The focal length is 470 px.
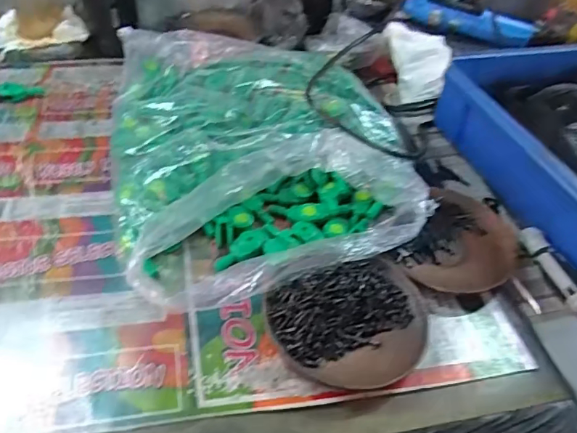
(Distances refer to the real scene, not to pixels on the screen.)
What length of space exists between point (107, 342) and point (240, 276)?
10.4cm

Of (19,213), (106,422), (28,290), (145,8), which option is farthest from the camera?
(145,8)

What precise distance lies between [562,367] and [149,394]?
0.294m

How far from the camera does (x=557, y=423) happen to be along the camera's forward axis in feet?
1.037

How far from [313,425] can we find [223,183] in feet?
0.636

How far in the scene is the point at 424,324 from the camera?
0.345m

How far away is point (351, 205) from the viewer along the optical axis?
43.2 centimetres

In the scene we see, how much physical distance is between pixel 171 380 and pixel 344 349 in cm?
11.9

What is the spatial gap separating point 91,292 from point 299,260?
15.9 cm

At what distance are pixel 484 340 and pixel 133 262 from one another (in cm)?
26.6

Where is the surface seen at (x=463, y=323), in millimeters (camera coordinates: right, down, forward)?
(131, 81, 369)

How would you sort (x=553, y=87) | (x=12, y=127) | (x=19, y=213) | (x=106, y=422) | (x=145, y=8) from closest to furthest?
(x=106, y=422)
(x=19, y=213)
(x=12, y=127)
(x=553, y=87)
(x=145, y=8)

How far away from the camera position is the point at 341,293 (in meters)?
0.347

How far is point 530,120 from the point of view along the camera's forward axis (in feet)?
1.679

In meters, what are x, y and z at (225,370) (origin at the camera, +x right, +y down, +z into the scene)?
(-0.043, 0.104, 0.316)

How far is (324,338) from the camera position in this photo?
0.328m

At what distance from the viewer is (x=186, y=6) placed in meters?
0.662

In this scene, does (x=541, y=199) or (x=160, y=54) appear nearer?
(x=541, y=199)

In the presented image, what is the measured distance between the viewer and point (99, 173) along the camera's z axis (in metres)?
0.440

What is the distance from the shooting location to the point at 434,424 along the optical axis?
0.307m

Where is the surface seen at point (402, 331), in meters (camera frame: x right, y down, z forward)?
(0.080, 0.082, 0.344)

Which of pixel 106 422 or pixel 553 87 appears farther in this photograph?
pixel 553 87

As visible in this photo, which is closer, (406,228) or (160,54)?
(406,228)
